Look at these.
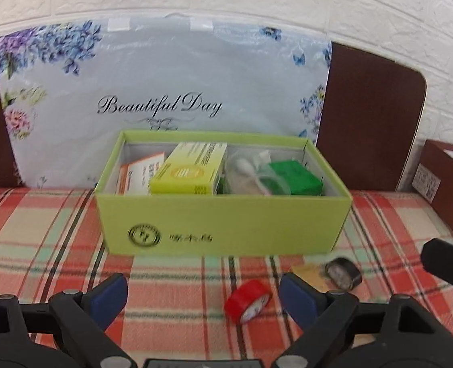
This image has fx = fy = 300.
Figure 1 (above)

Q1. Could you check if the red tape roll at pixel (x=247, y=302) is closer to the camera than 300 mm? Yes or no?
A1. yes

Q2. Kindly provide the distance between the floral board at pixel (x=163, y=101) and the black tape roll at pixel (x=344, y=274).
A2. about 320 mm

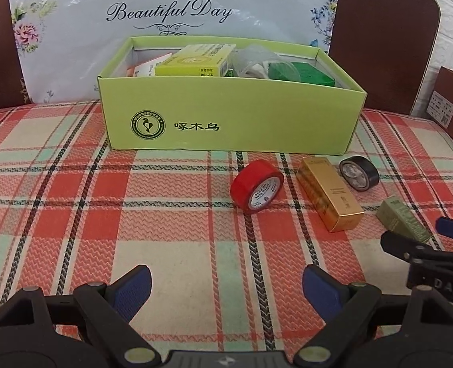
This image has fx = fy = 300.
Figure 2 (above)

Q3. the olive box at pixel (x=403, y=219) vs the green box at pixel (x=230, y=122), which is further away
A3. the green box

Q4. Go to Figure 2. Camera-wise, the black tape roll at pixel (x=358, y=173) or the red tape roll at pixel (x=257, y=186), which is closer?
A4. the red tape roll

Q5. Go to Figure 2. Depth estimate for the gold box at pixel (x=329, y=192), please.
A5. about 262 mm

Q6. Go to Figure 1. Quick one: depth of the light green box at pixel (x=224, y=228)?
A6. about 316 mm

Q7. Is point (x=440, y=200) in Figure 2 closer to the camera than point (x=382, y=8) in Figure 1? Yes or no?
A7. yes

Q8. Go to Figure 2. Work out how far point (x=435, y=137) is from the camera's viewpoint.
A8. about 419 mm

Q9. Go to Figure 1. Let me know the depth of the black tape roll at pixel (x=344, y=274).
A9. about 312 mm

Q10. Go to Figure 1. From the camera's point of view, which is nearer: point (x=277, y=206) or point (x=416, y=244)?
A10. point (x=277, y=206)

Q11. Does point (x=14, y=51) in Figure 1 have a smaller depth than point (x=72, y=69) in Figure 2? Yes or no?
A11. yes

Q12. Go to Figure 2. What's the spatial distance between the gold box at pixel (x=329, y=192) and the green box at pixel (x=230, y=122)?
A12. about 123 mm

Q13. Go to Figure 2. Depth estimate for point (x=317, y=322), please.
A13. about 192 mm

